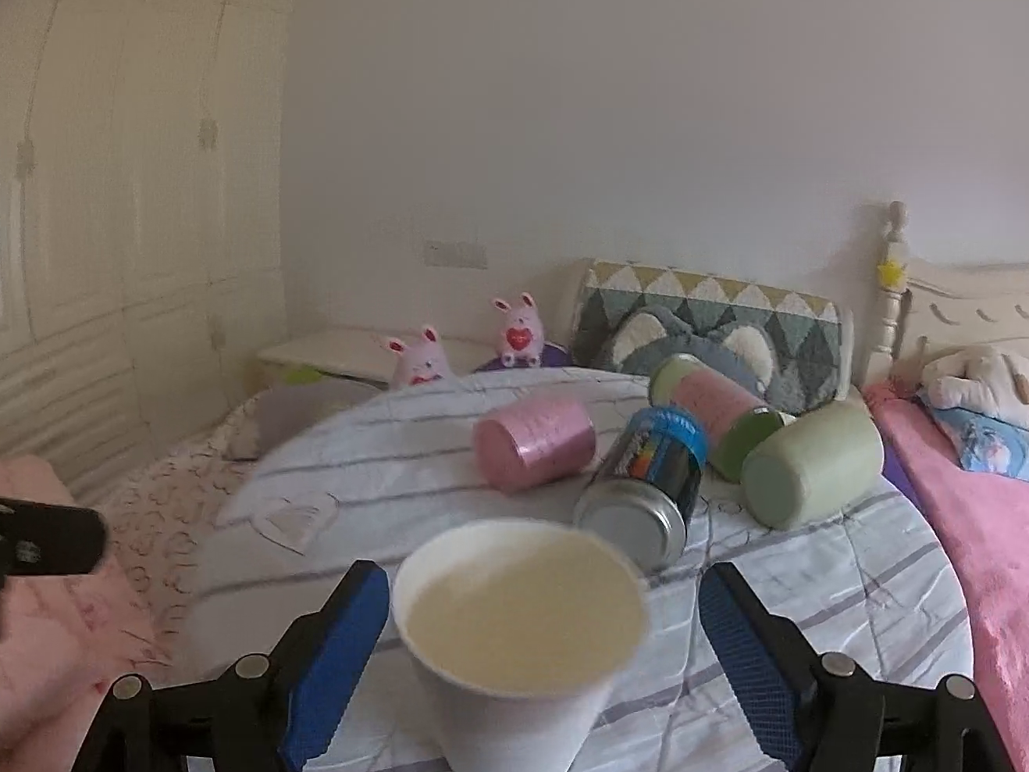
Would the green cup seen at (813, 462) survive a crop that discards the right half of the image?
no
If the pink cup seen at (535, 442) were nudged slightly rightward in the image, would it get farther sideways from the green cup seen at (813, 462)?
no
